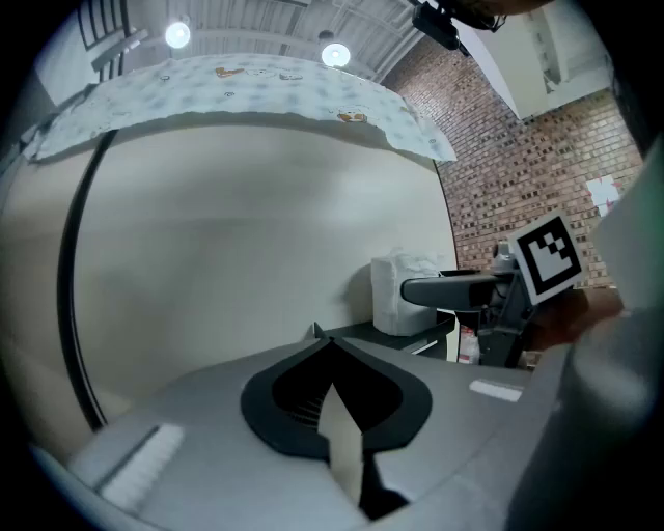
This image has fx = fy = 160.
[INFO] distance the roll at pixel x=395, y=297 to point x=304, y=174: 0.236 metres
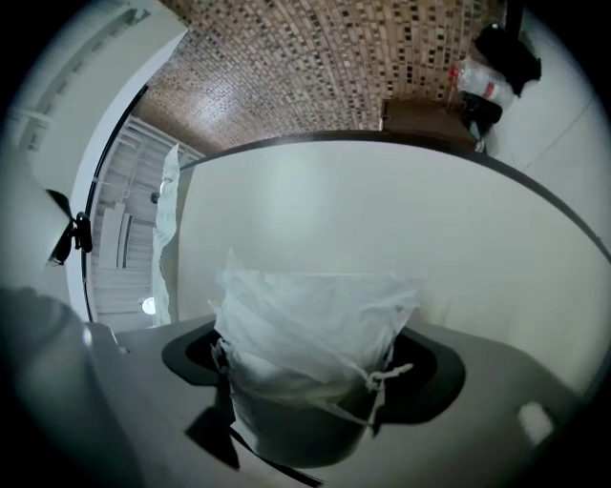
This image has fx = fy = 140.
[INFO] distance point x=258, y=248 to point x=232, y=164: 0.169 metres
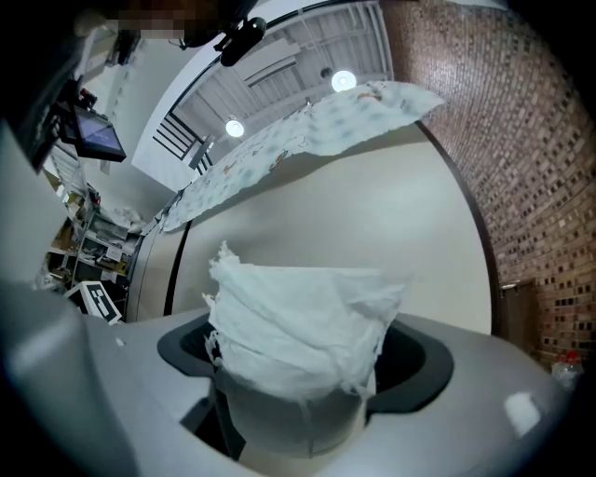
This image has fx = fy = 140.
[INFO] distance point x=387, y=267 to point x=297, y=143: 0.302 metres
